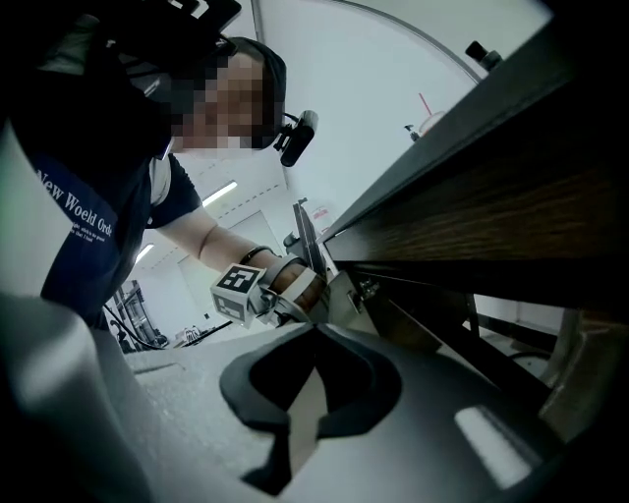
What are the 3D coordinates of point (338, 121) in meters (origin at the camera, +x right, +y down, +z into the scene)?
(0.148, -0.828, 0.759)

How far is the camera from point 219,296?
18.7cm

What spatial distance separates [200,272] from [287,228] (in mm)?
2862

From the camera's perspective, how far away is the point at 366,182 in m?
0.907

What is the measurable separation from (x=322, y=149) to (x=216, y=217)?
3802 millimetres

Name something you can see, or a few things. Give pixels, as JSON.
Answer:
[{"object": "door", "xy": [349, 303]}]

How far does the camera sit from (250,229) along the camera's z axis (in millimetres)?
4028

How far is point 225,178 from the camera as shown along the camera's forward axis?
251.2 cm

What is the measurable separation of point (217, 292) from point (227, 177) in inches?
127.55

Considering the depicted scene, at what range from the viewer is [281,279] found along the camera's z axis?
8.51 inches

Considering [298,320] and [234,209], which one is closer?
[298,320]

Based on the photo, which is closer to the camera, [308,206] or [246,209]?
[308,206]

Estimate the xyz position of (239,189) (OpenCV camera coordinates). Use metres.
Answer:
(-1.828, -1.479, 3.164)

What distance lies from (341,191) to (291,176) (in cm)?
215.7

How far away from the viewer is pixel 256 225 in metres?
4.038

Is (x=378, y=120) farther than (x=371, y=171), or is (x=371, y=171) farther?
(x=371, y=171)

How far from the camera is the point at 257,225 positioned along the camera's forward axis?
4040 mm

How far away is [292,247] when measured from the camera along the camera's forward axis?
2243mm
